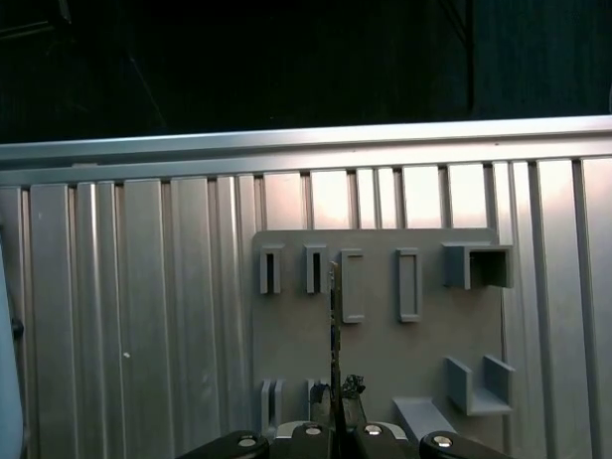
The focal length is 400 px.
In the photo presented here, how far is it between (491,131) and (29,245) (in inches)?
15.97

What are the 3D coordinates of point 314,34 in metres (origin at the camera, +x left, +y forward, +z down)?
(-0.025, 1.181, -0.583)

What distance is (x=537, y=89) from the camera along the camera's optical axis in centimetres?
117.4

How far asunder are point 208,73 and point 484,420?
113.4 centimetres

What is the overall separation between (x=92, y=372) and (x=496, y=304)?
34.3cm

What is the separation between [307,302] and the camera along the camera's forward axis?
0.325 meters

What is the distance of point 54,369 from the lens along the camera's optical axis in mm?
325

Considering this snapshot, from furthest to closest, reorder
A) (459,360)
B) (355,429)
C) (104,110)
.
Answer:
(104,110) > (459,360) > (355,429)

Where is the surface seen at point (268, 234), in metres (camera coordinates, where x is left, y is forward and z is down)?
(0.031, 0.328, 0.005)

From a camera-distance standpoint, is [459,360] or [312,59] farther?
[312,59]

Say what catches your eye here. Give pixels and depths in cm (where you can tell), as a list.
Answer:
- ram (334, 310)
- grey holder plate (379, 361): 32.4 cm

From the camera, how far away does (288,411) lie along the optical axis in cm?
32.0

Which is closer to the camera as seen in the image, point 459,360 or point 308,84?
point 459,360

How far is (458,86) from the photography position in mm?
1169

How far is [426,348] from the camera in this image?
0.324 metres

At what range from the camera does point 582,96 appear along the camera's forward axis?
3.862 ft

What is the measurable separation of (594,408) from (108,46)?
4.484ft

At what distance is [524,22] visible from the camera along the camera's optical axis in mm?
1192
